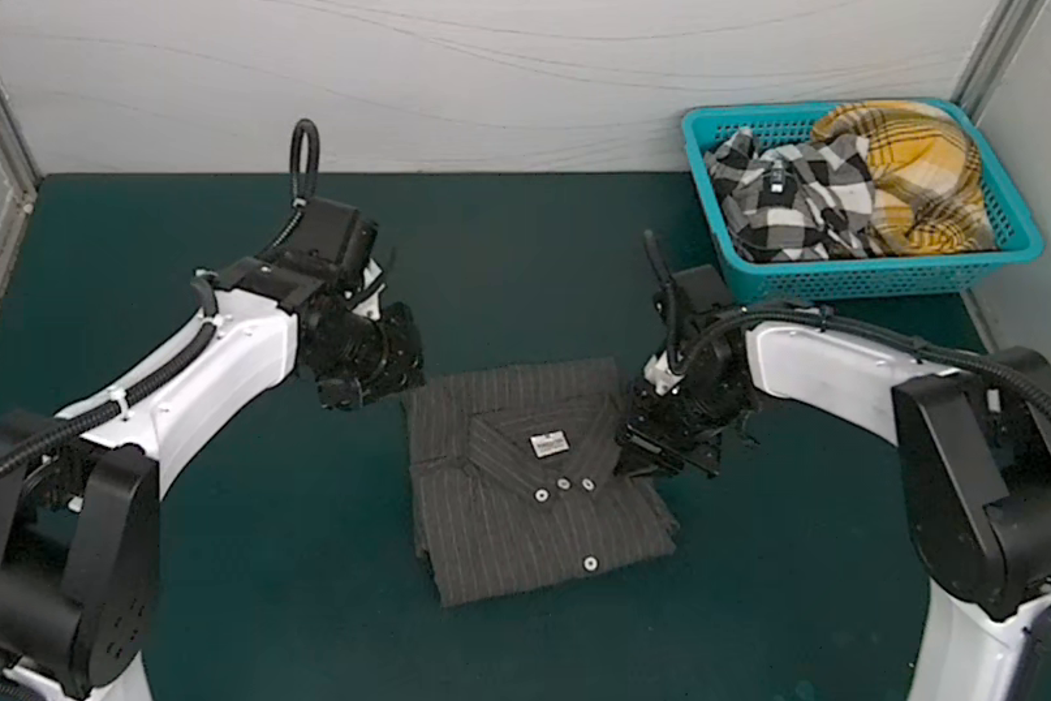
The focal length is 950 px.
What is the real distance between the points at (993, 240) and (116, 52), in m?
1.036
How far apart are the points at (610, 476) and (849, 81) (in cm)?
60.8
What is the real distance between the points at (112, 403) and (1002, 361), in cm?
51.0
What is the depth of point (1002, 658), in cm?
57.1
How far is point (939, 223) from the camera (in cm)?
107.2
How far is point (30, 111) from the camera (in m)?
1.193
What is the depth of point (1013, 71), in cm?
113.0
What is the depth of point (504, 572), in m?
0.869
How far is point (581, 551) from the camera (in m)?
0.876
